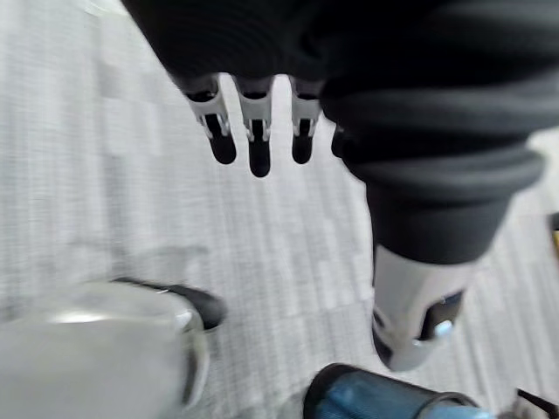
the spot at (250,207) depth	0.557 meters
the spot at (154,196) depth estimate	0.472 meters
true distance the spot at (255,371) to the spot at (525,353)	1.009 meters
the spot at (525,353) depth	0.921 meters
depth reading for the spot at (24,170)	0.397 meters
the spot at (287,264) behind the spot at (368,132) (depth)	0.519 meters
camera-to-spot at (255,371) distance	0.493 meters
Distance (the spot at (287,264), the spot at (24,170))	0.470 meters
